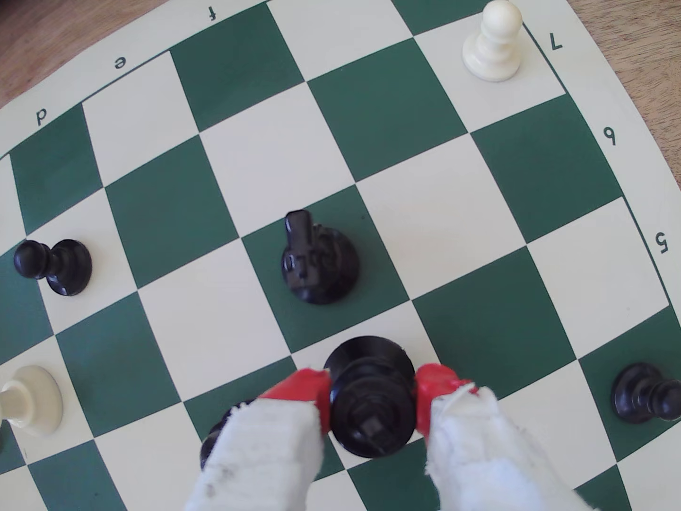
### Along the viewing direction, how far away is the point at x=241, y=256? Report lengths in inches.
7 in

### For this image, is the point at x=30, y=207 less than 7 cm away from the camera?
No

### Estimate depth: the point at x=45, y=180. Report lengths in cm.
18 cm

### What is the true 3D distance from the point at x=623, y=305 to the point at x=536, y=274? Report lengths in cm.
3 cm

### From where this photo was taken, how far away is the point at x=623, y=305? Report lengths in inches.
6 in

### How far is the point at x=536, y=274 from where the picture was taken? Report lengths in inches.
6 in

